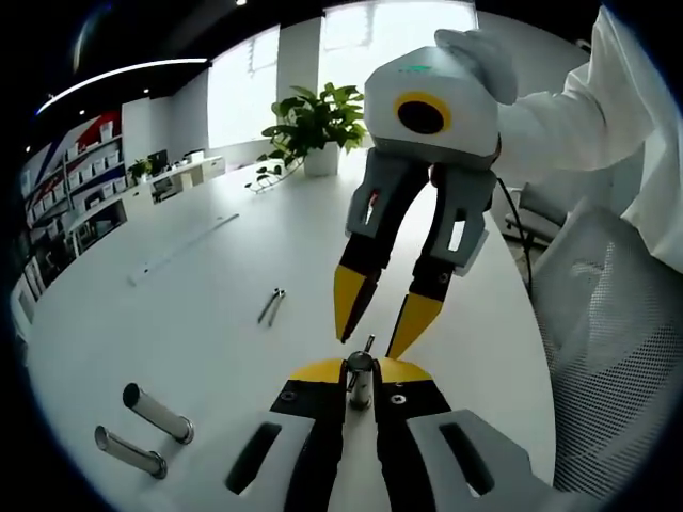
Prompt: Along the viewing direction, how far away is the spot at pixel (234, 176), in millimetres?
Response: 894

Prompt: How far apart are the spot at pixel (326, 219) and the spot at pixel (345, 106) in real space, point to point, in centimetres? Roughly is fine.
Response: 53

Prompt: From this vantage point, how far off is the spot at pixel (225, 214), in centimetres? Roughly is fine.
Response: 47

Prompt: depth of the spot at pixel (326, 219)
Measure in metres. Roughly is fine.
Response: 0.43

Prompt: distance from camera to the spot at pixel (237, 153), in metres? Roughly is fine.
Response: 2.93

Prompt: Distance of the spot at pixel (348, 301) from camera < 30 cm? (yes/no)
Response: Yes

